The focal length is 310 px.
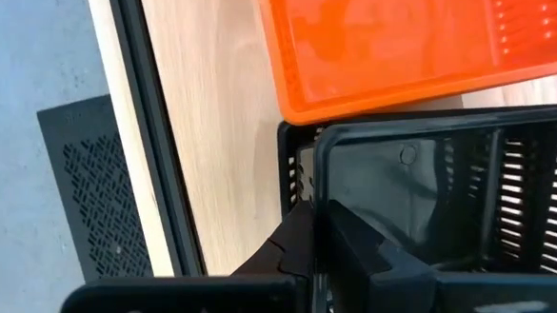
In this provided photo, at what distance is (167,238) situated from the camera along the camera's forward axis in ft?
0.812

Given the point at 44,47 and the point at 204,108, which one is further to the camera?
the point at 44,47

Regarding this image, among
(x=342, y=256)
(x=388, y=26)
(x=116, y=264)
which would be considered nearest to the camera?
(x=342, y=256)

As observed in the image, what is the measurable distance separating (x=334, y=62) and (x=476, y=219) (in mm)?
134

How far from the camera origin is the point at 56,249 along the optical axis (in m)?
1.157

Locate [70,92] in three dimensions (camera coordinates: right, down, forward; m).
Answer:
(-0.750, -0.230, 1.129)

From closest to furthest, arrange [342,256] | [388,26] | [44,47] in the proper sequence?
[342,256]
[388,26]
[44,47]

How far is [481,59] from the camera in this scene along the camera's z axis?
0.658ft

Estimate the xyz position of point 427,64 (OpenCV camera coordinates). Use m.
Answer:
(0.101, -0.062, 0.206)

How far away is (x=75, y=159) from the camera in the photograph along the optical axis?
1.792 ft

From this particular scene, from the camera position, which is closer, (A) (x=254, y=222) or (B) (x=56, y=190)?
(A) (x=254, y=222)

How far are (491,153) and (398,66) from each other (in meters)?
0.080

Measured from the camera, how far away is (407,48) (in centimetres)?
20.6

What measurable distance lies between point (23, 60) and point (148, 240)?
1.268 m

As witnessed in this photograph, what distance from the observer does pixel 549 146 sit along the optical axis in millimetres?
156

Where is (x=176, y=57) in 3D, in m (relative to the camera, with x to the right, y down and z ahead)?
(-0.071, -0.069, 0.218)

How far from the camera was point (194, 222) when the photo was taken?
0.773ft

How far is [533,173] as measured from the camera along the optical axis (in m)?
0.164

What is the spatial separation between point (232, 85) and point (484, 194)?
175 millimetres

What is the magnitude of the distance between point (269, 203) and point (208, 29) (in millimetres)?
128

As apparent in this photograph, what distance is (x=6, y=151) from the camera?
45.31 inches

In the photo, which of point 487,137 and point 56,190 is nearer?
point 487,137

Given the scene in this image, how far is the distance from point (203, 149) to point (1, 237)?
140.0 centimetres
